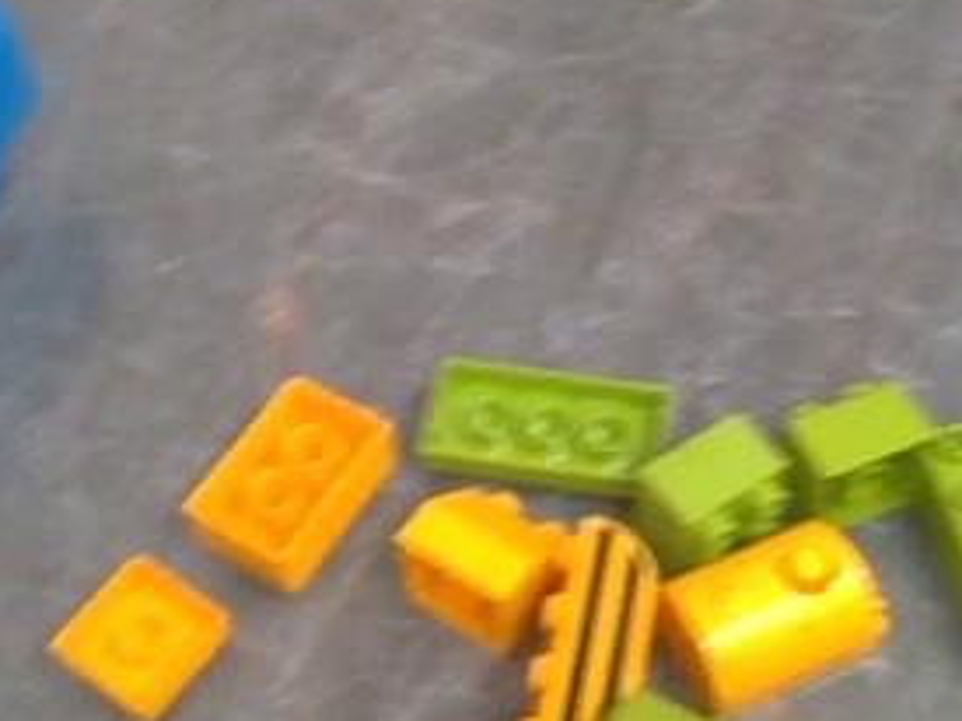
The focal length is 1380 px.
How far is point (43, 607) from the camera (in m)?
0.36
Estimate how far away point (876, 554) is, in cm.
35.8
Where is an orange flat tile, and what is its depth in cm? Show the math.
Location: (145, 638)
Edges: (96, 690), (187, 584)
Size in the image = sqrt((187 - 96)^2 + (690 - 584)^2) = 140 px
Physical size: about 3.4 cm
Depth = focal length * physical size / size in the image = 1380 * 3.4 / 140 = 33.5 cm
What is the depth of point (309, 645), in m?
0.35
